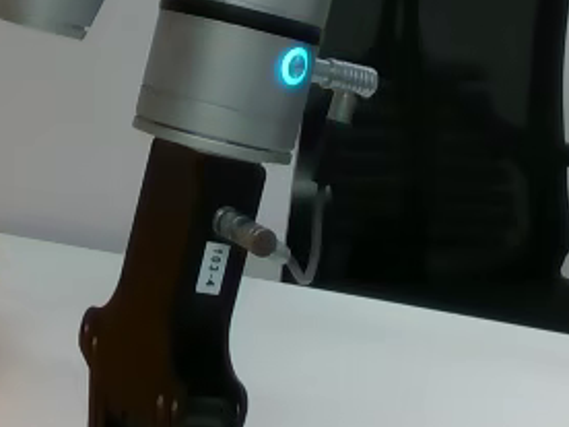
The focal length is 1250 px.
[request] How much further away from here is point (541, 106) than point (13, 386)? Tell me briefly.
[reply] Point (541, 106) is 1.26 m farther back.
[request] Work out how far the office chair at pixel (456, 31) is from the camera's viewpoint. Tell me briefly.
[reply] It's about 1.85 m away.
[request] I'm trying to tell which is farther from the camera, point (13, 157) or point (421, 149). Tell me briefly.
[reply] It's point (421, 149).
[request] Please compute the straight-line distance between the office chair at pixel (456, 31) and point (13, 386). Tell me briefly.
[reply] It's about 1.35 m.
